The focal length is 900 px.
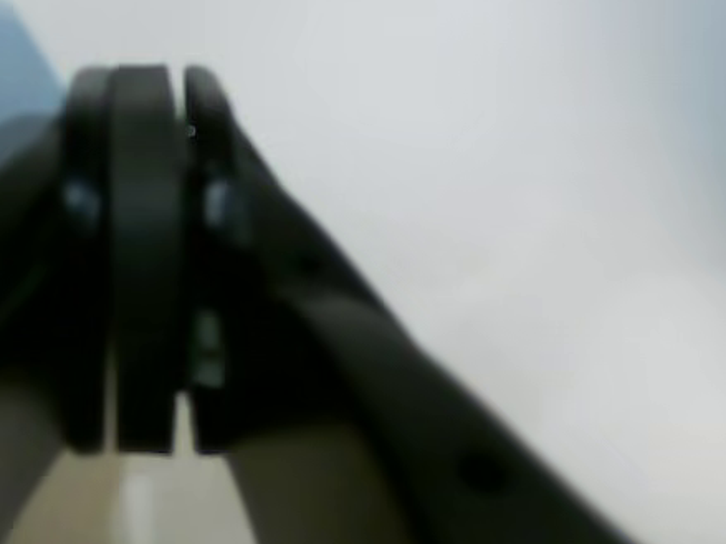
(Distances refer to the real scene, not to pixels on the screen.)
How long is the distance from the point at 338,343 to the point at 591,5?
0.267 ft

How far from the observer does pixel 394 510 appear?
0.065 metres

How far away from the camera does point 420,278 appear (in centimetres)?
13.4

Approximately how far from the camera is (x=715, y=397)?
5.70 inches

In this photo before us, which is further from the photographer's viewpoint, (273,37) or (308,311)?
(273,37)

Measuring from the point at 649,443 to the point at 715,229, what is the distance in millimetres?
32

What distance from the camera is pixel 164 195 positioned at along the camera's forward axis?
0.092m

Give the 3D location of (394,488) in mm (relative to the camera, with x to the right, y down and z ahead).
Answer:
(2, 15, 66)

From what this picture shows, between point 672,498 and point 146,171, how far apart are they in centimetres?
9.2

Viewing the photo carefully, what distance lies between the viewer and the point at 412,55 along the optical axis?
0.132 meters

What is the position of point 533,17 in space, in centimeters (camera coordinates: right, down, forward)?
(2.3, -3.7, 13.5)

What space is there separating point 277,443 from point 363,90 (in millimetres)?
61

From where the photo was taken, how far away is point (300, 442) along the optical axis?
0.082 m

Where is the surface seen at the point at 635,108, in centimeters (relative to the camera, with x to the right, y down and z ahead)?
(3.7, -2.4, 13.9)

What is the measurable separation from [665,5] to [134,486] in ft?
0.333

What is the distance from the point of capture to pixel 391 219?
0.436 ft

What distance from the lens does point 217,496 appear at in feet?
0.425

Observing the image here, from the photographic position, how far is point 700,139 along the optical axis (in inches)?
5.55

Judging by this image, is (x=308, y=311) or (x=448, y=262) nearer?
(x=308, y=311)

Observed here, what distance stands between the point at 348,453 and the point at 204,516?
65 millimetres
